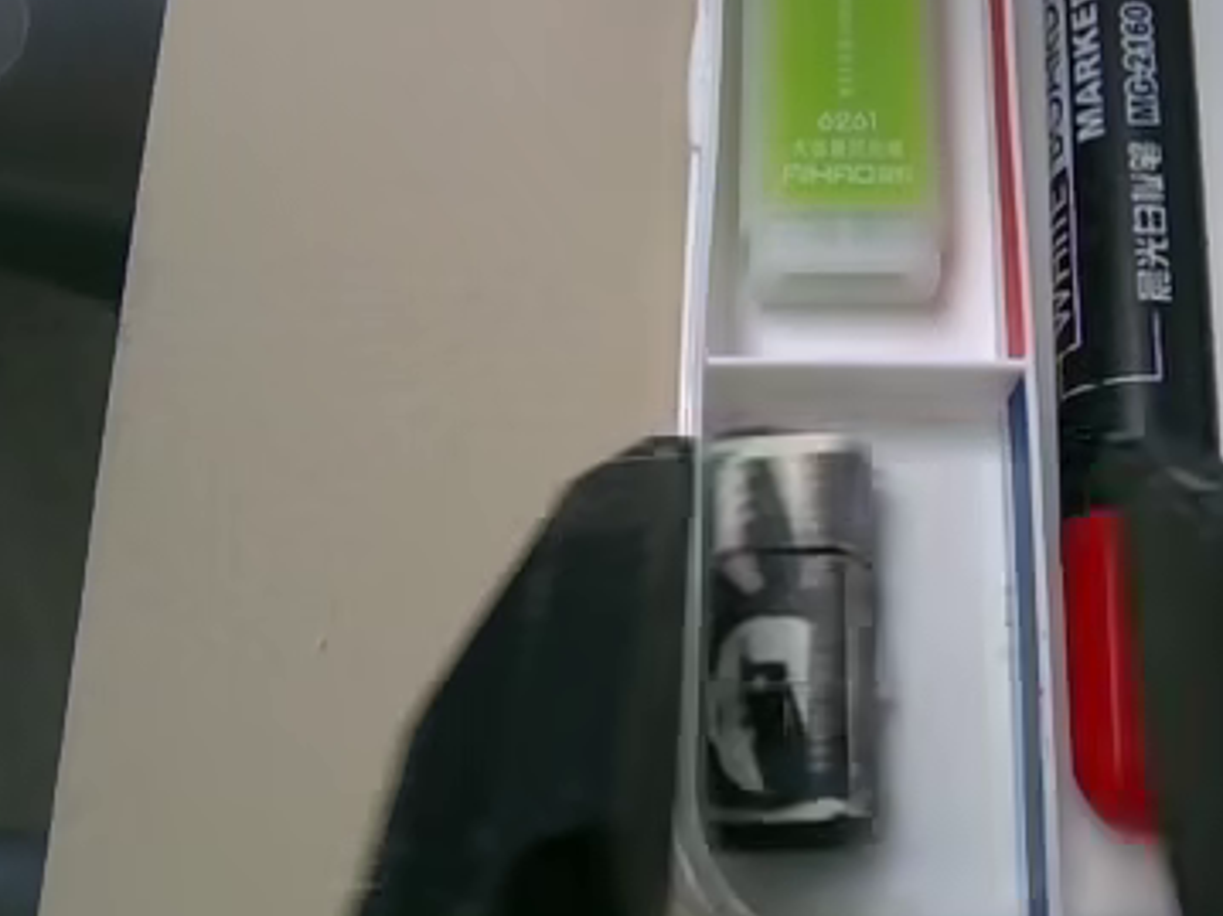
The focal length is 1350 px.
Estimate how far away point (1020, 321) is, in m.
0.15
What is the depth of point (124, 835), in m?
0.14
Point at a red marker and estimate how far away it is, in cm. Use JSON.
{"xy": [1122, 321], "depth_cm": 14.9}
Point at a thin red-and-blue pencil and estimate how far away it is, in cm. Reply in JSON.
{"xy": [1023, 618], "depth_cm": 14.8}
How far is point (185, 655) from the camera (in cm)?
14.9
